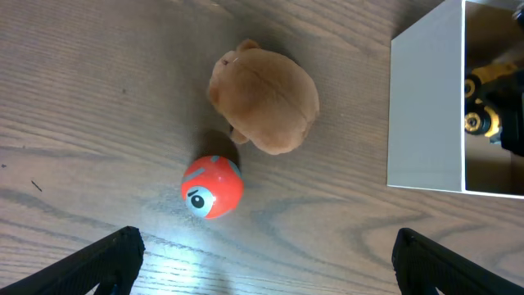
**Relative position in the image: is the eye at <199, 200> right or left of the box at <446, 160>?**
left

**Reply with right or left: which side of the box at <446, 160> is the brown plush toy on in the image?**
left

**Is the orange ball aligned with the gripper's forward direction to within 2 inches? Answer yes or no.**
no

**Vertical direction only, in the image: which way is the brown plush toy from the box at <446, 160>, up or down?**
up

